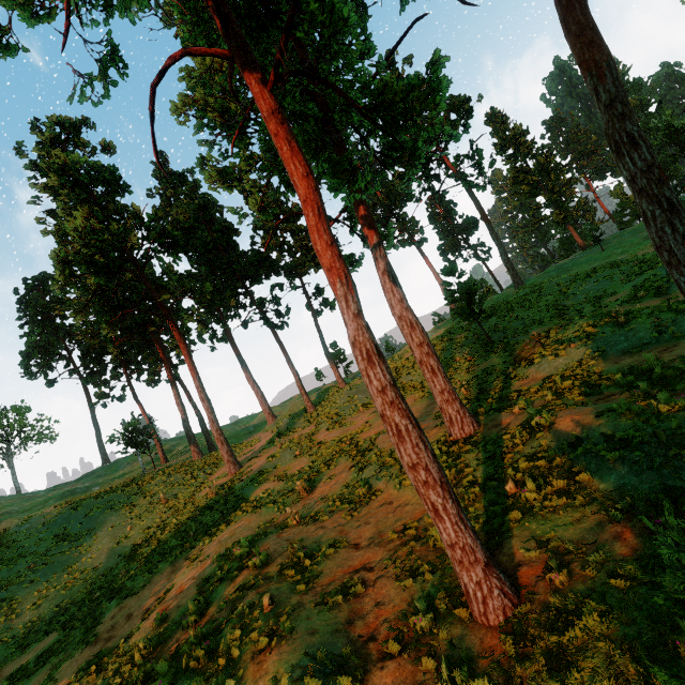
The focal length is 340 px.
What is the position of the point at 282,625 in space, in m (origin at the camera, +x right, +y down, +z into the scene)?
(-1.26, 5.88, 7.11)

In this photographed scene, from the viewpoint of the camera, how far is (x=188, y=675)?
7176 millimetres

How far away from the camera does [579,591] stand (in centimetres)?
514

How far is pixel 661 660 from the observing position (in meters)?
3.72

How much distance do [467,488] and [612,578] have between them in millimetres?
4126

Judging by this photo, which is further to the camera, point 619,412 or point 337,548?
point 337,548

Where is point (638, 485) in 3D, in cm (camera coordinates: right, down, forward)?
(542, 262, 627)

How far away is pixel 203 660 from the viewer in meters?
7.24

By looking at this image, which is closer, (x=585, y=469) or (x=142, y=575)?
(x=585, y=469)

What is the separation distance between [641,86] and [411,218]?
54418mm

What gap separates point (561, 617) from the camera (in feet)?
15.7

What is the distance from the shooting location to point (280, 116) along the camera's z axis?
6621 mm

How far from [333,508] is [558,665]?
30.7 feet

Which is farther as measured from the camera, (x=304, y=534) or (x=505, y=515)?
(x=304, y=534)

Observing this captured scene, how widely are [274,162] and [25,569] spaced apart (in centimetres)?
2757

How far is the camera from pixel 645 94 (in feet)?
198

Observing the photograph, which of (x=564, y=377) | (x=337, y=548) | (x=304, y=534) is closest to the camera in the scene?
(x=337, y=548)

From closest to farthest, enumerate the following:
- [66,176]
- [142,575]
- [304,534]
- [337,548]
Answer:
1. [337,548]
2. [304,534]
3. [142,575]
4. [66,176]

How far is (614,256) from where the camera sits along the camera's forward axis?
33.8 m

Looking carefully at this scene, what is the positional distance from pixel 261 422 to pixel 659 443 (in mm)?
43274

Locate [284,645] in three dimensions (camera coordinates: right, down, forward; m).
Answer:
(-1.12, 5.85, 6.60)

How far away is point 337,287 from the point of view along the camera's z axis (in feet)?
20.9

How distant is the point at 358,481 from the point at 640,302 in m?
18.8
